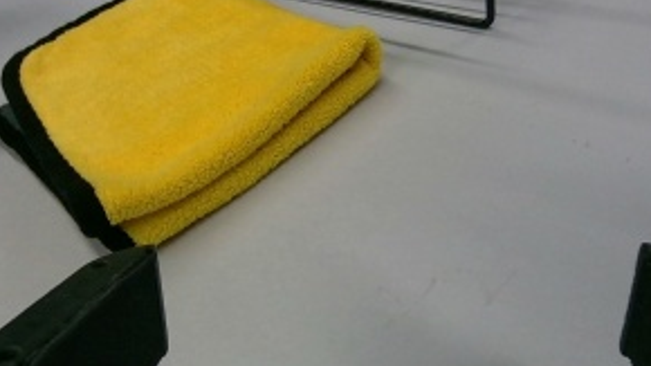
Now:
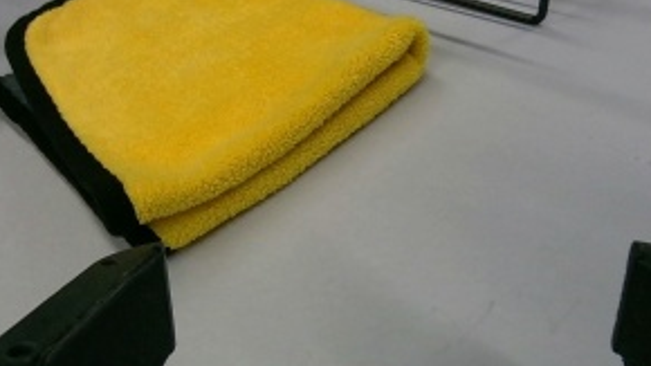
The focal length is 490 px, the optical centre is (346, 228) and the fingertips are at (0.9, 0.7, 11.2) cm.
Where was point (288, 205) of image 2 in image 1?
[252, 205]
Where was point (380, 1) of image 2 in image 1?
[339, 15]
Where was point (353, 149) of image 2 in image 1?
[314, 150]
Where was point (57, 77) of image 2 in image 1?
[47, 103]
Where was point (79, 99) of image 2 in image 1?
[66, 122]
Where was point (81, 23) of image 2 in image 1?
[71, 55]
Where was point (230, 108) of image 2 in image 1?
[198, 120]
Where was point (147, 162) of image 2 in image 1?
[122, 172]
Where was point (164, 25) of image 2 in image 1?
[145, 51]
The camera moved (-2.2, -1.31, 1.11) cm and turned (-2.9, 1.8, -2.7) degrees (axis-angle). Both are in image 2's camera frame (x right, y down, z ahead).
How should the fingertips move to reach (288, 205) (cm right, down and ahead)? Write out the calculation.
Match in image 1: (252, 205)
Lens distortion: small
Corrected for the turn = (252, 205) rotated by (2.9, -1.8, 2.7) degrees = (237, 175)
Shift in x = 237 - 288 = -51 px
Pixels from centre = 237 - 346 = -109 px
Depth = (focal length × move right - pixels from centre × move ahead) / shift = (490 × (-2.2) - (-109) × 1.11) / (-51) = (-1078 - (-120.99)) / (-51) = -957.01 / (-51) = 18.8 cm
Right of the camera = (x - centre x) × depth / focal length = (288 - 346) × 18.8 / 490 = -2.2 cm
Down from the camera = (y - centre y) × depth / focal length = (205 - 228) × 18.8 / 490 = -0.9 cm
Offset = (right, down, depth) - fingertips = (-2.2, -0.9, 18.8) - (0.9, 0.7, 11.2) = (-3.1, -1.6, 7.6) cm
Would closing now pinch that exact spot? no
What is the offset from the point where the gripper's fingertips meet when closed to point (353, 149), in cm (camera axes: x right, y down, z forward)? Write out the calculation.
Match in image 1: (314, 150)
Lens distortion: small
Corrected for the turn = (314, 150) rotated by (2.9, -1.8, 2.7) degrees = (302, 122)
Shift in x = 302 - 353 = -51 px
Pixels from centre = 302 - 346 = -44 px
Depth = (focal length × move right - pixels from centre × move ahead) / shift = (490 × (-2.2) - (-44) × 1.11) / (-51) = (-1078 - (-48.84)) / (-51) = -1029.16 / (-51) = 20.2 cm
Right of the camera = (x - centre x) × depth / focal length = (353 - 346) × 20.2 / 490 = 0.3 cm
Down from the camera = (y - centre y) × depth / focal length = (149 - 228) × 20.2 / 490 = -3.3 cm
Offset = (right, down, depth) - fingertips = (0.3, -3.3, 20.2) - (0.9, 0.7, 11.2) = (-0.6, -4.0, 9.0) cm
Would closing now pinch that exact spot? no
